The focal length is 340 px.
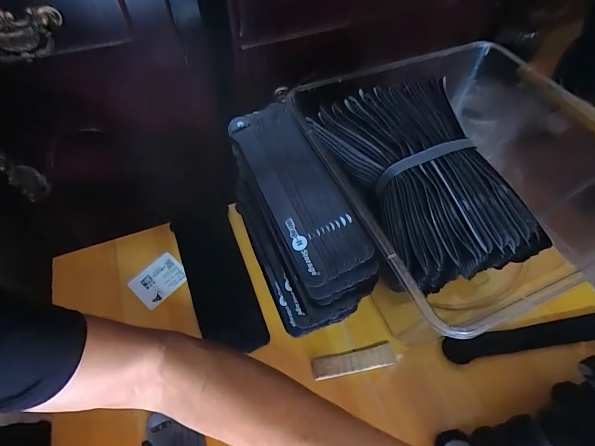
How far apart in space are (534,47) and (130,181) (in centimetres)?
164.5

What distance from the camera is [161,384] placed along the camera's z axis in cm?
26.2

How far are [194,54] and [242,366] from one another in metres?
0.390

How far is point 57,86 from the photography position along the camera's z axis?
395mm

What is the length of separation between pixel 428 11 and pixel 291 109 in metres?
0.281

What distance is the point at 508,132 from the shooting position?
0.905 m

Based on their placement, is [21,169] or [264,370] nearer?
[264,370]

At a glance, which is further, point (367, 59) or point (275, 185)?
point (367, 59)

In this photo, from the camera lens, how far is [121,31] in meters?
0.371

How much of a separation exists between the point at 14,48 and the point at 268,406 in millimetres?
393

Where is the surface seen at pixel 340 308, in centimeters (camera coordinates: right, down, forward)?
(4.2, 8.3, 32.8)

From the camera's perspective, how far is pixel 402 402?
0.366 metres

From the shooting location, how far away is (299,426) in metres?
0.235

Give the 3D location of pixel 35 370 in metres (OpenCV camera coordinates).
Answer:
(-0.156, 0.088, 0.201)

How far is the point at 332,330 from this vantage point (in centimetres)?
37.2

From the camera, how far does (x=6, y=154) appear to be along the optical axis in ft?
1.427

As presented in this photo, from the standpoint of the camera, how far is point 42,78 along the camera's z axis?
1.226 ft

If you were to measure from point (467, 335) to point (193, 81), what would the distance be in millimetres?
452

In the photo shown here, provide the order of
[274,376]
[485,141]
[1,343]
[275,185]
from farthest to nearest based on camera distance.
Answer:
[485,141], [275,185], [274,376], [1,343]

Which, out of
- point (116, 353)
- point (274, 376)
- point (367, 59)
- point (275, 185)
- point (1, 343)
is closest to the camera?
point (1, 343)

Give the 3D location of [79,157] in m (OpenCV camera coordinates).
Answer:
(-0.305, -0.092, 0.473)

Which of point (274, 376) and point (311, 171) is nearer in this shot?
point (274, 376)

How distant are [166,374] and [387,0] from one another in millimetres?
503
